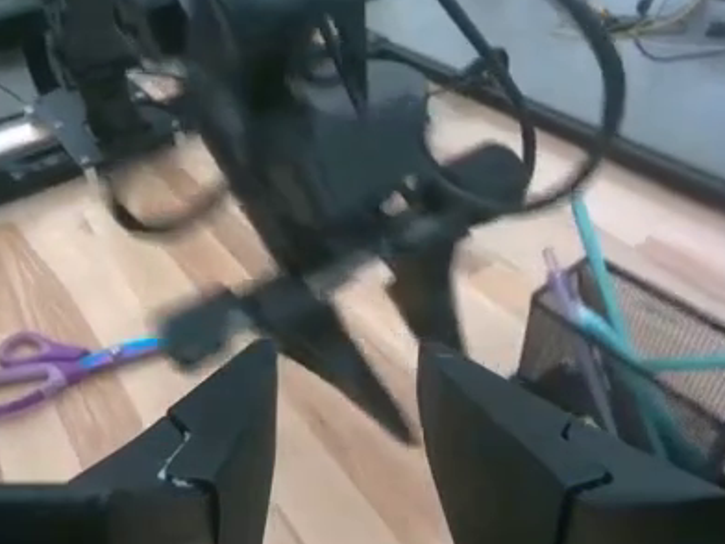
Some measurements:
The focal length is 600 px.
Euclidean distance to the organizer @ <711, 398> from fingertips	274 mm
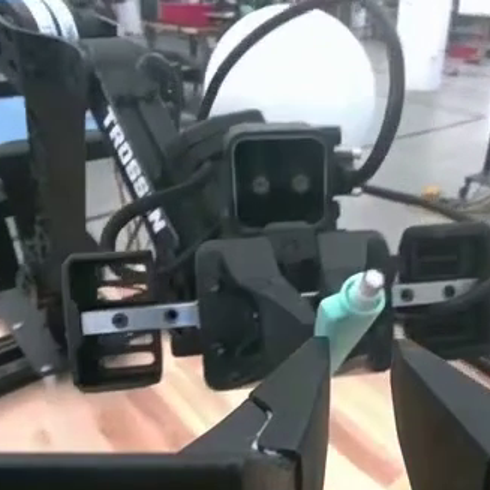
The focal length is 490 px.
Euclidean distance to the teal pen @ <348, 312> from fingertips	11 mm
